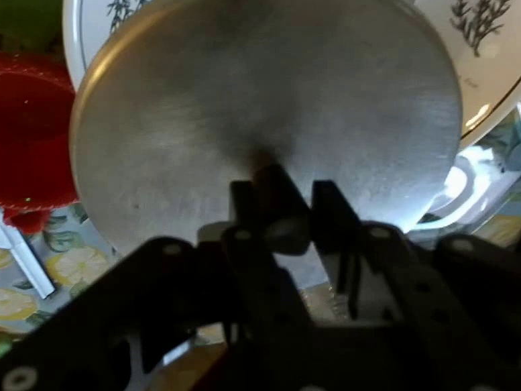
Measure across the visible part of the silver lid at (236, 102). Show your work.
True size: about 13.2 cm
Endpoints: (71, 118), (456, 81)
Size in the image = sqrt((456 - 71)^2 + (118 - 81)^2) = 387 px
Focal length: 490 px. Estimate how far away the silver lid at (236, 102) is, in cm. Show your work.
Depth = focal length * true size / size in the image = 490 * 13.2 / 387 = 16.7 cm
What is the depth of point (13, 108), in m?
0.405
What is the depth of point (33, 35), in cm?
36.2
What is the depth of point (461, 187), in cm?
51.8
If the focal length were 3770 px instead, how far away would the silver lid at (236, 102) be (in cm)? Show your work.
Depth = focal length * true size / size in the image = 3770 * 13.2 / 387 = 128.6 cm
